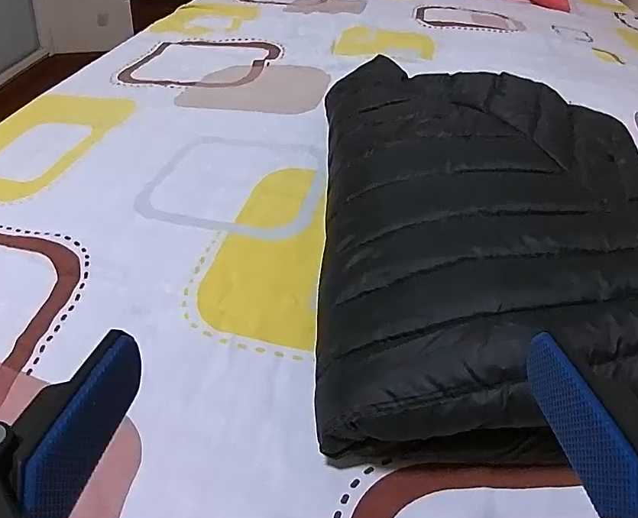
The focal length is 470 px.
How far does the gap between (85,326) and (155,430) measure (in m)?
0.102

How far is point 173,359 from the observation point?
0.304 metres

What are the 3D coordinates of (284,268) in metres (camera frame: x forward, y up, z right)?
(0.369, -0.008, -0.027)

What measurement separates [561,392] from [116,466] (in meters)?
0.251

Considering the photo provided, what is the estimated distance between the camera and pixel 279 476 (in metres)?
0.250

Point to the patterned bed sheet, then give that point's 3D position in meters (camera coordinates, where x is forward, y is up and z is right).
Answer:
(45,275), at (0.348, -0.019, -0.230)

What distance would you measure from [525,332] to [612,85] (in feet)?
2.373

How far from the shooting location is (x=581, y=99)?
2.068ft

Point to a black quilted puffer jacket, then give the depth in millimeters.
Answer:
(497, 236), 261 millimeters

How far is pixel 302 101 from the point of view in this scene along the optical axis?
584 mm

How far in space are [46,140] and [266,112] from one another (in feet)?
0.934

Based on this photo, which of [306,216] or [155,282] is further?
[306,216]

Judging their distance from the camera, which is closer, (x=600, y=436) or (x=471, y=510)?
(x=600, y=436)

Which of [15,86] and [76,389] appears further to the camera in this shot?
[15,86]

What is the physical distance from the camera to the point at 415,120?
0.367 meters

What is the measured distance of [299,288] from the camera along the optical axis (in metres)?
0.355

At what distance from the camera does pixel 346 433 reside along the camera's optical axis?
0.776ft

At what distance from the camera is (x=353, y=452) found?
0.858ft

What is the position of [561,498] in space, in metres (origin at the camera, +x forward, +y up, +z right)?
(0.229, -0.148, 0.141)
